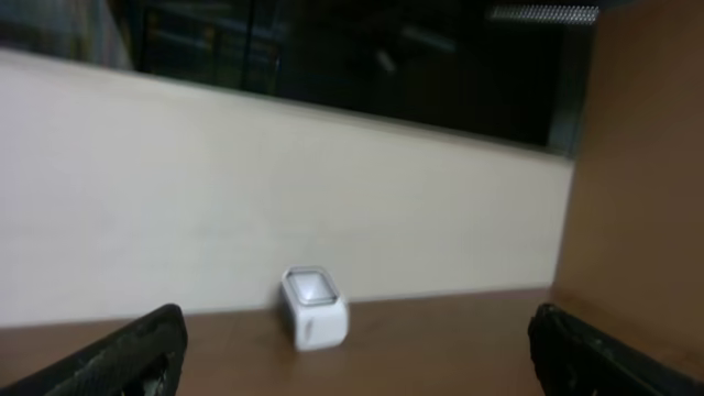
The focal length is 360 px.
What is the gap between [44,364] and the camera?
42.7 centimetres

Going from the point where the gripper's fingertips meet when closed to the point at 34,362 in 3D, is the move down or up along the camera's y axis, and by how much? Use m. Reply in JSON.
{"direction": "down", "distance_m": 0.165}

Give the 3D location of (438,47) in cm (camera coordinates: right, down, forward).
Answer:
(21.4, -38.5, 90.9)

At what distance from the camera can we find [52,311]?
1.694 feet

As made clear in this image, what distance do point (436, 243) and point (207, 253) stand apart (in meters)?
0.489

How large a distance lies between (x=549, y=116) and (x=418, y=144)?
0.600m

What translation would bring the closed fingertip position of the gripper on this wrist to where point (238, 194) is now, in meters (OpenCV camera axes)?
(-0.196, -0.041, 0.508)

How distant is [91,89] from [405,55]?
65.2 cm

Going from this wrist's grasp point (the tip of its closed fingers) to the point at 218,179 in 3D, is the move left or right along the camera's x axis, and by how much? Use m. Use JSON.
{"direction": "left", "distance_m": 0.223}

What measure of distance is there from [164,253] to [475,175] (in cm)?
66.3

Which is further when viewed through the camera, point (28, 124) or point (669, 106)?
point (669, 106)

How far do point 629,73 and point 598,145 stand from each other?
0.193 metres

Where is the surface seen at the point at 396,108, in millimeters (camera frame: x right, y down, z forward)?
(103, -221, 878)

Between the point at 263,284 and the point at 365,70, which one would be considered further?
the point at 365,70

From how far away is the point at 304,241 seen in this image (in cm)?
67.4

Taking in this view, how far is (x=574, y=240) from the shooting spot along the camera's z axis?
101.3 centimetres

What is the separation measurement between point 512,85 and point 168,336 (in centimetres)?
112.0

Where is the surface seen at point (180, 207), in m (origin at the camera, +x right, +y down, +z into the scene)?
(-0.277, 0.014, 0.568)

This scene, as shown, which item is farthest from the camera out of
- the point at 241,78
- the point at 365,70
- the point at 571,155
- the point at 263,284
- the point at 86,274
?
the point at 571,155

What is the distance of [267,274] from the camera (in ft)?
2.143

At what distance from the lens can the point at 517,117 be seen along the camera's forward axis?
104.7 cm

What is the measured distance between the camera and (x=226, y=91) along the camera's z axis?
57.6 cm

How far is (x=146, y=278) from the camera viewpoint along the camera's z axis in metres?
0.564

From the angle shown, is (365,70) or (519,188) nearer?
(365,70)

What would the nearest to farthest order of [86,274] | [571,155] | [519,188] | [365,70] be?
[86,274] < [365,70] < [519,188] < [571,155]

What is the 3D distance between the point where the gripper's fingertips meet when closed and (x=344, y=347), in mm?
520

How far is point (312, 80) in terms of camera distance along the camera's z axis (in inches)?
31.03
